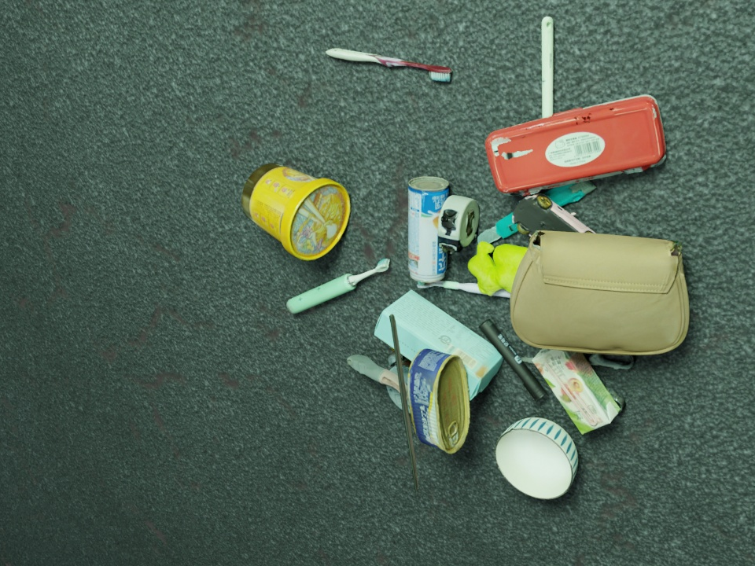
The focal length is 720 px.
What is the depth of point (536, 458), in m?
0.982
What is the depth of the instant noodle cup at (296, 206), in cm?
102.5
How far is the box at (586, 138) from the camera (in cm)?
82.2
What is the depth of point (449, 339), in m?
0.993
